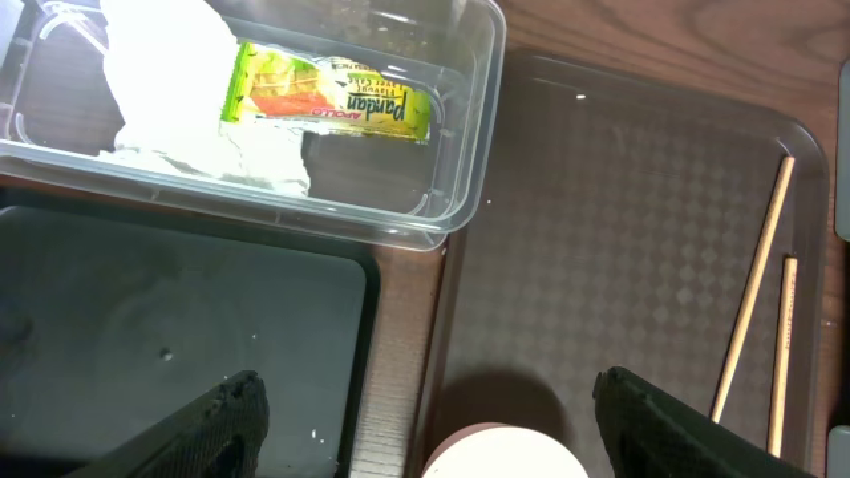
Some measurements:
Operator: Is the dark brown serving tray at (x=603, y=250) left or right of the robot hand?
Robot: Right.
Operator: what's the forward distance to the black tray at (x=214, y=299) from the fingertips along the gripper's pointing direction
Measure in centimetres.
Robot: 17.8 centimeters.
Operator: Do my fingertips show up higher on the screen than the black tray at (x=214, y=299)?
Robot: No.
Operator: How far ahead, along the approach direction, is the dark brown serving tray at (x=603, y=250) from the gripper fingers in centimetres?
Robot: 22.7 centimeters.
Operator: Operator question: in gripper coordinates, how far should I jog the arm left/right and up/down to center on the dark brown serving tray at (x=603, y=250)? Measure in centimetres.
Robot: Right 13.6 centimeters, then down 8.2 centimeters.
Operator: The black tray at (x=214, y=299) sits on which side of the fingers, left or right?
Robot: Left.
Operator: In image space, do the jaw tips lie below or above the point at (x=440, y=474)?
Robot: Above.
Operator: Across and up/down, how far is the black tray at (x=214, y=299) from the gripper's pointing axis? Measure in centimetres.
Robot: Left 14.8 centimeters, then down 9.5 centimeters.
